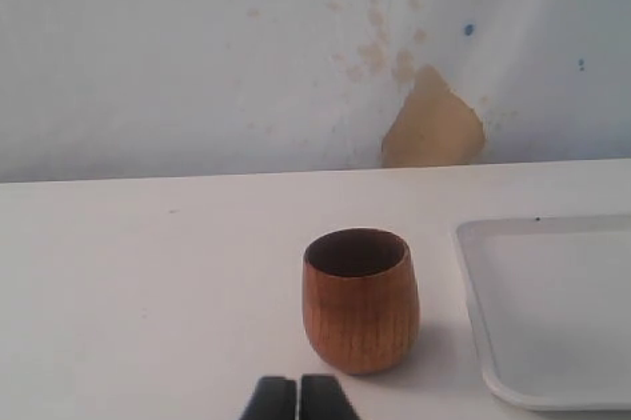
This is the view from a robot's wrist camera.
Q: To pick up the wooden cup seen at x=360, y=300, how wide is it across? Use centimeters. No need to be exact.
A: approx. 7 centimeters
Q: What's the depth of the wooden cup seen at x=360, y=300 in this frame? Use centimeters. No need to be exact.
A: approx. 39 centimeters
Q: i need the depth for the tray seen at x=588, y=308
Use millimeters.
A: approx. 456 millimeters
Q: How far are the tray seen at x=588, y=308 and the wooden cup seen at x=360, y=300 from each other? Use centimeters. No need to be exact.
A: approx. 18 centimeters
